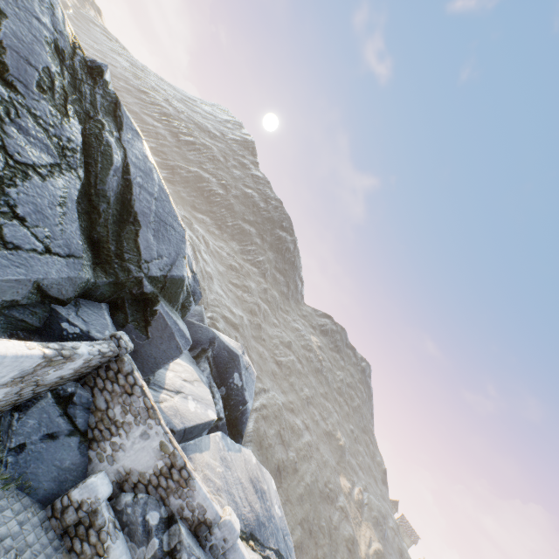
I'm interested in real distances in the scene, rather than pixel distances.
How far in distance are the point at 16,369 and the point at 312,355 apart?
76889mm

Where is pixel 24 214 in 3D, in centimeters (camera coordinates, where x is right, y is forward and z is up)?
(-641, 703, 164)

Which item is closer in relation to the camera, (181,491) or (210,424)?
(181,491)

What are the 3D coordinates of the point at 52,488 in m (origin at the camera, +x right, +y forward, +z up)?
(-5.86, 7.23, -5.41)

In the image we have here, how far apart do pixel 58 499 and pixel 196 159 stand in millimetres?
84165

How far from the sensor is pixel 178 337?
11.5 meters

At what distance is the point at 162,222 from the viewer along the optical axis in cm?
1248

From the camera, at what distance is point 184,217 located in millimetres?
50875

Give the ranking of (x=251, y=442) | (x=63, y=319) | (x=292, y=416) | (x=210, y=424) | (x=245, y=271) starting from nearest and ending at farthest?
(x=63, y=319), (x=210, y=424), (x=251, y=442), (x=292, y=416), (x=245, y=271)

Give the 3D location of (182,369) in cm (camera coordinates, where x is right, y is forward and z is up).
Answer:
(-488, 1412, -457)

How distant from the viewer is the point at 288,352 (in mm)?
64938

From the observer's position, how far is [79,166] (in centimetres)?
916

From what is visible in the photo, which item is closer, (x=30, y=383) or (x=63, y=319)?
(x=30, y=383)

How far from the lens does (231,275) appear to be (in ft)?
201

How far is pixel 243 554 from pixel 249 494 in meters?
5.28

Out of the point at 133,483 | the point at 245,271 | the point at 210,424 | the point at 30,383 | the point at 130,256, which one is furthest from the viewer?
the point at 245,271

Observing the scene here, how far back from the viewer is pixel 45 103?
8578mm

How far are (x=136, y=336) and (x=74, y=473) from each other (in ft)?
14.4

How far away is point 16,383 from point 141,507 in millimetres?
4903

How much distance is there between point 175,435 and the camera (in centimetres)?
1043

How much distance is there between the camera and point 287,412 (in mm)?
46312

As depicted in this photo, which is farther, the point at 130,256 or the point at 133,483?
the point at 130,256

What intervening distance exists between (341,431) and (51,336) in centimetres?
7272
